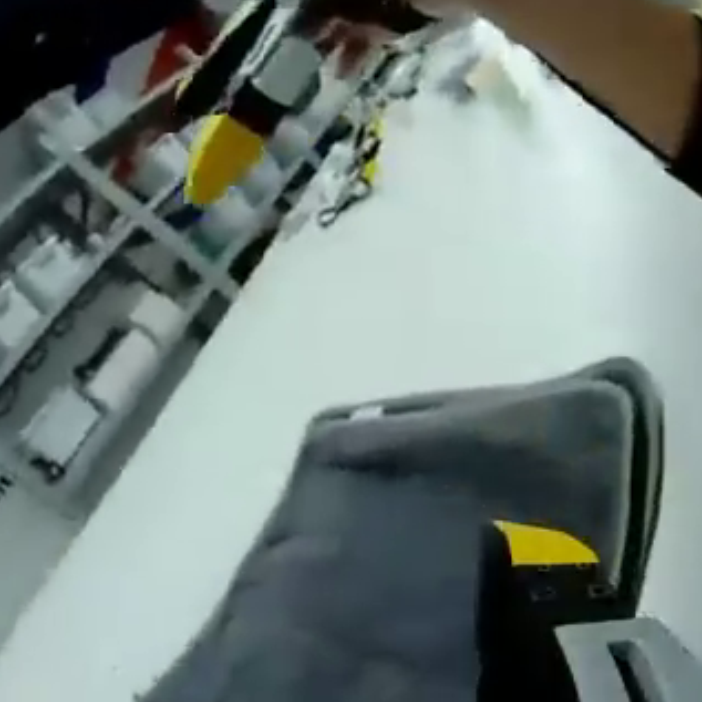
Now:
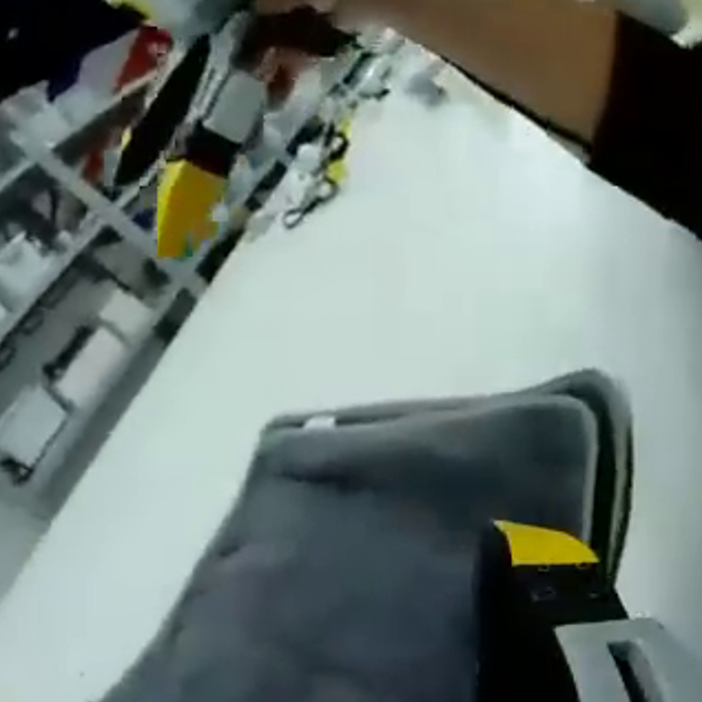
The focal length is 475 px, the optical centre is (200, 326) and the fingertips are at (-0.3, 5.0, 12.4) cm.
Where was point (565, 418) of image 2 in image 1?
[603, 404]
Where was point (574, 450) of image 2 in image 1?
[612, 435]
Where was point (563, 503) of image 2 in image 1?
[602, 483]
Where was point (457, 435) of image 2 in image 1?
[501, 421]
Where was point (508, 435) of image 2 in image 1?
[550, 420]
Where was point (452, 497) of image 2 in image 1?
[497, 481]
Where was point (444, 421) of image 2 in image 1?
[487, 408]
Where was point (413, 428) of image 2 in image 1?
[458, 415]
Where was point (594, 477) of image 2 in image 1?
[630, 463]
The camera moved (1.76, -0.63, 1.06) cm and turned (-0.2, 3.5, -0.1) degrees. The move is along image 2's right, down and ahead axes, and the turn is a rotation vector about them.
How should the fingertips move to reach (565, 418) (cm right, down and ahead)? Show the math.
Same point in image 1: (603, 404)
Lens distortion: significant, but it mostly cancels in the depth
Corrected for the turn = (603, 404) rotated by (0.2, -3.5, 0.1) degrees = (555, 399)
Disparity in y = 399 - 418 = -19 px
Pixels from centre = 399 - 326 = 73 px
Depth = (focal length * move down - pixels from centre * move ahead) / disparity = (475 * (-0.63) - 73 * 1.06) / (-19) = (-299.25 - 77.38) / (-19) = -376.63 / (-19) = 19.8 cm
Right of the camera ≈ 19.9 cm
Down from the camera ≈ 5.0 cm
From the fingertips = (right, down, depth) - fingertips = (19.9, 5.0, 19.8) - (-0.3, 5.0, 12.4) = (20.2, 0.0, 7.4) cm
If I closed now, would that point be between the fingertips? no
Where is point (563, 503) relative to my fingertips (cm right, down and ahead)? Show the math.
Same point in image 1: (602, 483)
Lens distortion: too large to triangulate
Depth ≈ 17.1 cm
Right of the camera ≈ 18.0 cm
Down from the camera ≈ 8.8 cm
From the fingertips = (right, down, depth) - fingertips = (18.0, 8.8, 17.1) - (-0.3, 5.0, 12.4) = (18.3, 3.8, 4.7) cm
If I closed now, would that point be between the fingertips? no
